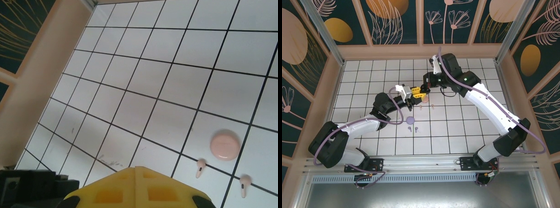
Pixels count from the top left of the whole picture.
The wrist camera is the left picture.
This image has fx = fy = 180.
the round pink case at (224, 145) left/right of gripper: right
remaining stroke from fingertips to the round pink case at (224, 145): 196 millimetres
